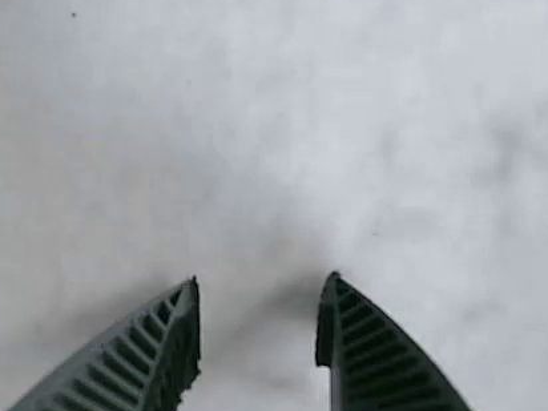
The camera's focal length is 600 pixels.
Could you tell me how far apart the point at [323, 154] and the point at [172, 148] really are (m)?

0.032m

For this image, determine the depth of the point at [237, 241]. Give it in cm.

The depth is 12.9cm.

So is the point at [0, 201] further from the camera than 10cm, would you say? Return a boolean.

True

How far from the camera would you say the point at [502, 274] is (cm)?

I'd estimate 12.9cm.

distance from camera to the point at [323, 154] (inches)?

Around 5.0in.

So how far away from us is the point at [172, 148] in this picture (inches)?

Somewhere near 5.0in.

